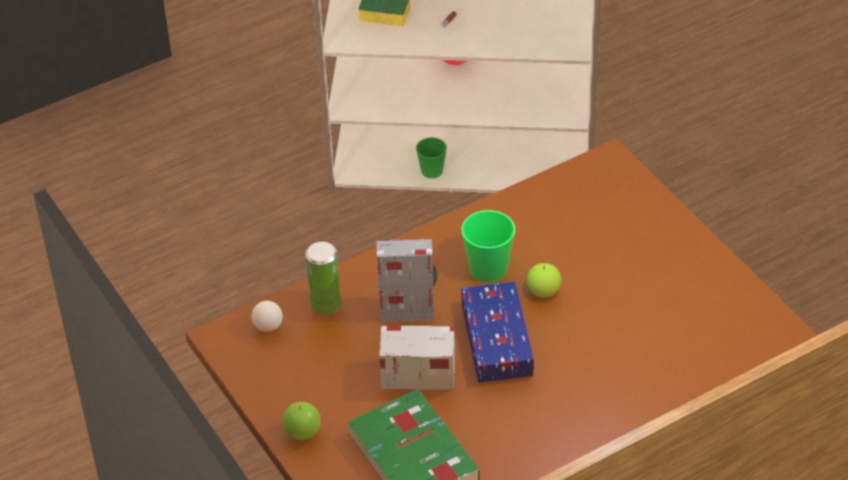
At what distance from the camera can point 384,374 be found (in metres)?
3.34

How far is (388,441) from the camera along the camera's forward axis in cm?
324.9

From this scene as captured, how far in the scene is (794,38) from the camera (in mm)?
5265

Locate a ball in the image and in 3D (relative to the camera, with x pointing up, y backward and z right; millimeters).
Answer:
[267, 316], at (-129, -3427, -264)

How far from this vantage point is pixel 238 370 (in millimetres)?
3404

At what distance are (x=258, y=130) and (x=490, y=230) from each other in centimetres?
164.4

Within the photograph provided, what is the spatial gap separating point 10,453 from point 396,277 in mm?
1349

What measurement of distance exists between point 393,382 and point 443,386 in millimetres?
83

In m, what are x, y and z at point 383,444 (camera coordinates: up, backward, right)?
(-0.327, -3.245, -0.065)

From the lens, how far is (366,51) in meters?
4.62

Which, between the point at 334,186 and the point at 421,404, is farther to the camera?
the point at 334,186

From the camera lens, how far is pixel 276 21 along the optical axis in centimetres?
537.3

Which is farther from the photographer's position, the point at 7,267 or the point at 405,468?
the point at 7,267

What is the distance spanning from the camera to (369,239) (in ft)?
15.72

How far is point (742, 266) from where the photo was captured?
3.54 metres

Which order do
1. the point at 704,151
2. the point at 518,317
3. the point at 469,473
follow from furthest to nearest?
the point at 704,151
the point at 518,317
the point at 469,473

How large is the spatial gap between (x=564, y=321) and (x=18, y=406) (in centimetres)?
152.5

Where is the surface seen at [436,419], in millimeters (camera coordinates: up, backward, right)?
(-290, -3279, 20)
